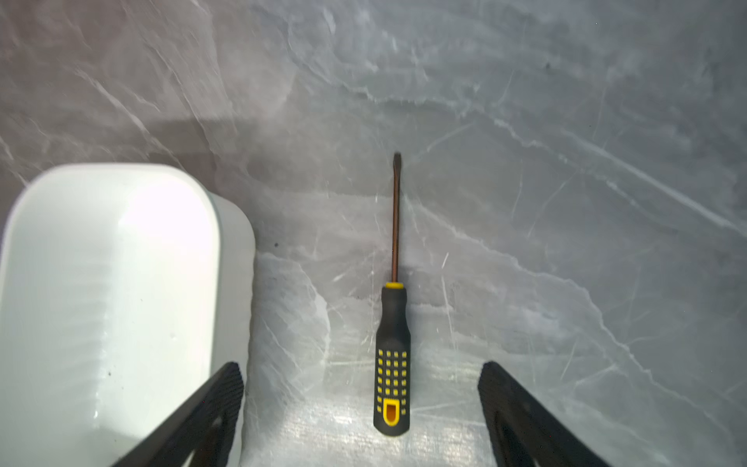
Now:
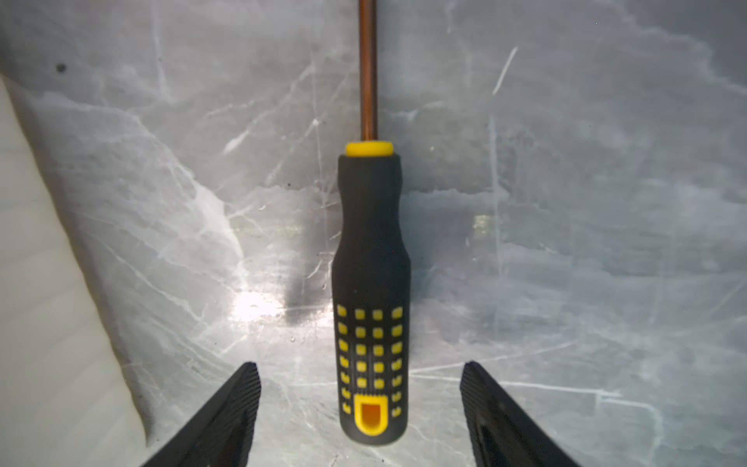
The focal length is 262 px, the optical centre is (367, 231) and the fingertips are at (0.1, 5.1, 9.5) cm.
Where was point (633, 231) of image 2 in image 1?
[510, 329]
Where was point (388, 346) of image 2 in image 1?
[400, 371]
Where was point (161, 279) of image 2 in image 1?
[285, 340]
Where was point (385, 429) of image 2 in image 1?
[398, 421]
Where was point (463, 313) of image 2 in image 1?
[438, 370]
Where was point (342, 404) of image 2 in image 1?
[377, 406]
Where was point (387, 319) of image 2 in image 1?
[400, 357]
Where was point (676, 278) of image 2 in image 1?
[538, 356]
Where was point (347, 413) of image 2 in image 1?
[379, 411]
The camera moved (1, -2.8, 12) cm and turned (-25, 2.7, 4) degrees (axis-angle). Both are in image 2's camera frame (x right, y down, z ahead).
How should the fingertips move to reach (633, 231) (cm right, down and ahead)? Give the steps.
In image 1: (510, 329)
Lens distortion: small
With the camera's turn undone = (510, 329) rotated by (25, -2.7, -4) degrees = (489, 201)
Parallax in x = 489 - 633 = -144 px
Pixels from centre = 489 - 367 = 122 px
Depth = (focal length * move right - pixels from centre * move ahead) / parallax = (262 * 1 - 122 * 12) / (-144) = (262 - 1464) / (-144) = -1202 / (-144) = 8.3 cm
Right of the camera = (x - centre x) * depth / focal length = (633 - 367) * 8.3 / 262 = 8.4 cm
Down from the camera = (y - centre y) * depth / focal length = (231 - 231) * 8.3 / 262 = 0.0 cm
Offset = (right, down, depth) - fingertips = (8.4, 0.0, 8.3) - (0.1, 5.1, 9.5) = (8.3, -5.1, -1.2) cm
Would the fingertips close on that exact spot? no
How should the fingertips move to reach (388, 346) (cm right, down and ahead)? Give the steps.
In image 1: (400, 371)
Lens distortion: small, but non-square pixels can throw off triangulation
Depth by eye ~ 7.8 cm
Right of the camera ~ 0.6 cm
Down from the camera ~ 3.2 cm
Offset = (right, down, depth) - fingertips = (0.6, 3.2, 7.8) - (0.1, 5.1, 9.5) = (0.5, -1.9, -1.7) cm
Would the fingertips close on that exact spot? no
